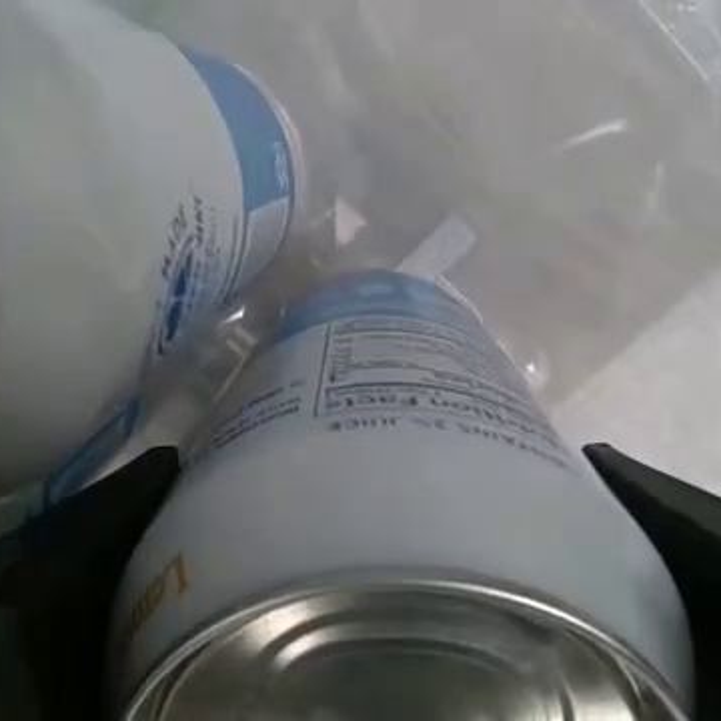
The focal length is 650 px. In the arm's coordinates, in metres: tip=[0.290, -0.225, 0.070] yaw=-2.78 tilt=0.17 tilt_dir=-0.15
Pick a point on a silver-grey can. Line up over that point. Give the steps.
Silver-grey can: at (397, 561)
Going straight down, the gripper lands at: (377, 473)
Gap right in the picture ~ 0.005 m
Gap up in the picture ~ 0.015 m (measured parallel to the ground, though from here the point appears below the landing spot)
Picture right, in the arm's axes = (cos(yaw), sin(yaw)) = (cos(-2.78), sin(-2.78)) = (-0.935, -0.354)
Picture up, in the arm's axes = (-sin(yaw), cos(yaw)) = (0.354, -0.935)
Move = gap right * picture right + gap up * picture up = 0.005 * (-0.935, -0.354) + 0.015 * (0.354, -0.935) = (0.001, -0.016) m
Goal = tip + move = (0.290, -0.225) + (0.001, -0.016) = (0.291, -0.241) m
Length of the move = sqrt(0.001**2 + (-0.016)**2) = 0.016 m
Lined up to begin with (within 0.02 m)? 0.016 < 0.02, so yes
